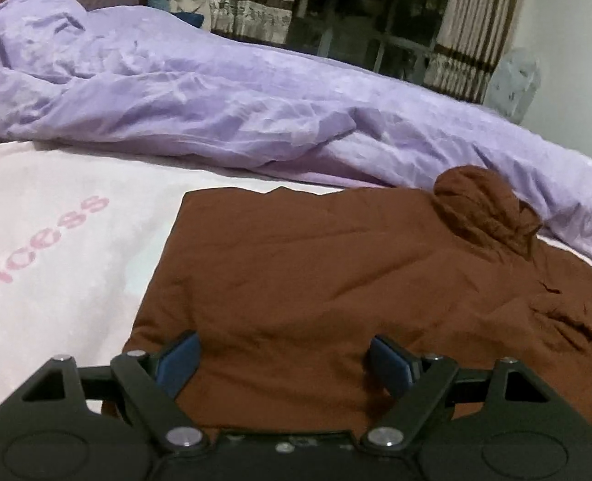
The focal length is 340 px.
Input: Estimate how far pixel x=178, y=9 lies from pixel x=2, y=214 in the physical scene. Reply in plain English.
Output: ~86.4 in
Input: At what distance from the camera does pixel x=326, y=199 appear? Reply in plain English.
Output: Around 11.0 in.
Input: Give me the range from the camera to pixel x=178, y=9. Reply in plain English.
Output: Pixel x=178, y=9 sits about 69.0 in away.
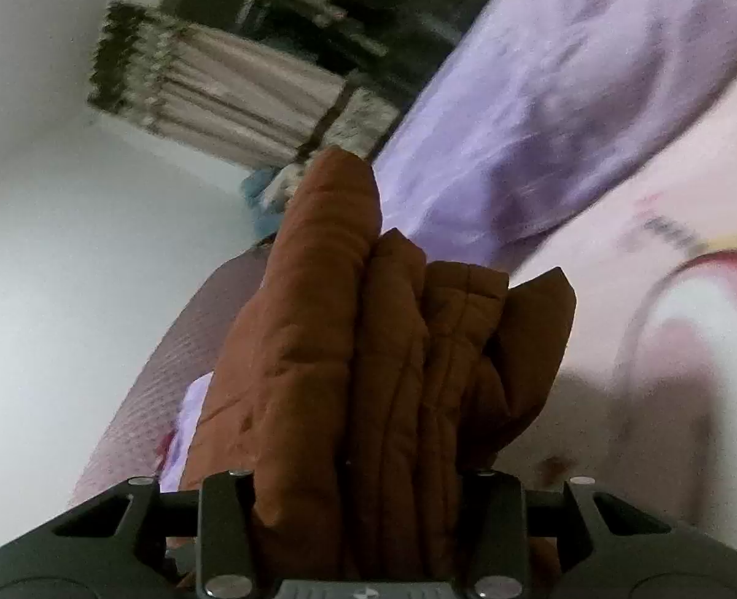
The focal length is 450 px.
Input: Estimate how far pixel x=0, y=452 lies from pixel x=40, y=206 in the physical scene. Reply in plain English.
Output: ~58.5 in
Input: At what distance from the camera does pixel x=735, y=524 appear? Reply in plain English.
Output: Around 4.4 in.
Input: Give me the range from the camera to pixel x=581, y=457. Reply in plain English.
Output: Pixel x=581, y=457 sits about 8.3 in away.
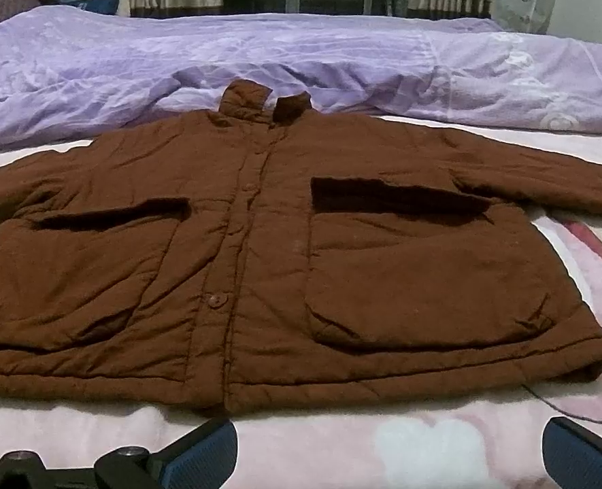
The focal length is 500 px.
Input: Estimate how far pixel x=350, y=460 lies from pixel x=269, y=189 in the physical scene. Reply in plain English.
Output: ~13.2 in
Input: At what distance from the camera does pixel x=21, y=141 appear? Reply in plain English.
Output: Around 31.1 in.
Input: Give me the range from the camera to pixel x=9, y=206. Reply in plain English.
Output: Pixel x=9, y=206 sits about 20.8 in away.
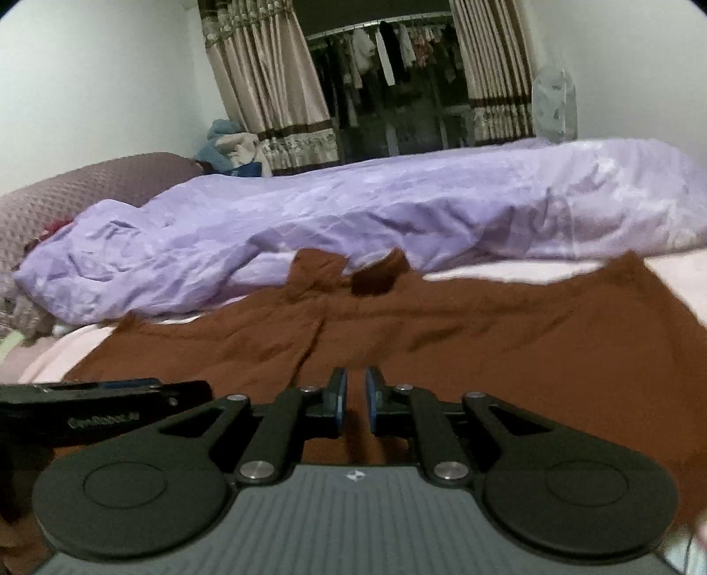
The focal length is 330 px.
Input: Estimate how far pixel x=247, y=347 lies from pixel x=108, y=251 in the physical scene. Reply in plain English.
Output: ~30.2 in
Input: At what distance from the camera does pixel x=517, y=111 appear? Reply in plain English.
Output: Around 74.8 in.
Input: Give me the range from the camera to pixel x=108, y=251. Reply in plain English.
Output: Pixel x=108, y=251 sits about 27.6 in away.
